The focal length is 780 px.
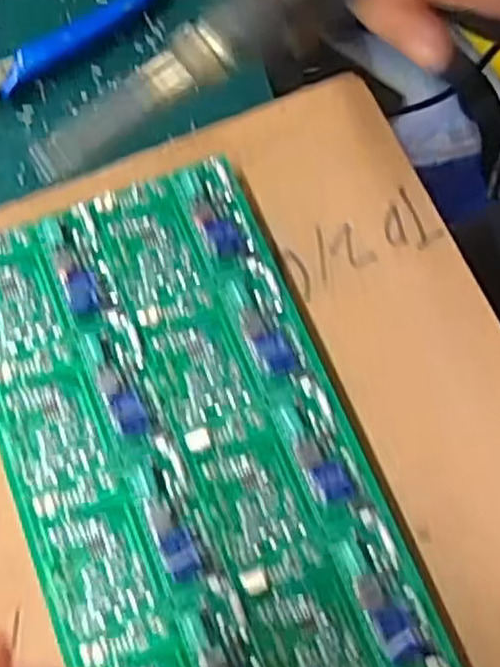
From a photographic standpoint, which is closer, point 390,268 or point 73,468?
point 73,468

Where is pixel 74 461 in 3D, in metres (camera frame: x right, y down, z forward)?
(-0.056, 0.040, 0.250)

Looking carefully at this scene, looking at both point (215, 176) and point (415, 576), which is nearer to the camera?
point (415, 576)

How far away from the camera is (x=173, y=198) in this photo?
27.6 cm

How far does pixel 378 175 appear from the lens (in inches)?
11.43

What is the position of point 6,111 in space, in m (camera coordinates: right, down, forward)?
(-0.102, -0.093, 0.318)

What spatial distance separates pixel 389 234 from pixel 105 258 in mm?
105

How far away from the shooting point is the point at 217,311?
0.265 meters

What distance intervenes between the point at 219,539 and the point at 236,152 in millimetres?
138

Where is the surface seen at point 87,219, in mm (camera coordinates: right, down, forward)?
(-57, -41, 270)

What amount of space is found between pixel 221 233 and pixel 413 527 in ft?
0.385

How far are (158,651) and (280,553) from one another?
45 millimetres

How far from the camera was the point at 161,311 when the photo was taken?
0.864 feet

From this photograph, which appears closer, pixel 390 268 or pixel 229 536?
pixel 229 536

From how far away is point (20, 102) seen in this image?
319mm

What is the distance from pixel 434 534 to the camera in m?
0.261

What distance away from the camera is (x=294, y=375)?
0.259 meters

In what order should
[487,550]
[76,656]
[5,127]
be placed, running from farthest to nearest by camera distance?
[5,127]
[487,550]
[76,656]

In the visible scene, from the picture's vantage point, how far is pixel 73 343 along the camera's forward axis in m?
0.261

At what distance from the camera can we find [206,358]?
26.0cm

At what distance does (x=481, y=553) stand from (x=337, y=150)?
0.489 feet

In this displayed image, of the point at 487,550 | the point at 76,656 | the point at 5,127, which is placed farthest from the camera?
the point at 5,127
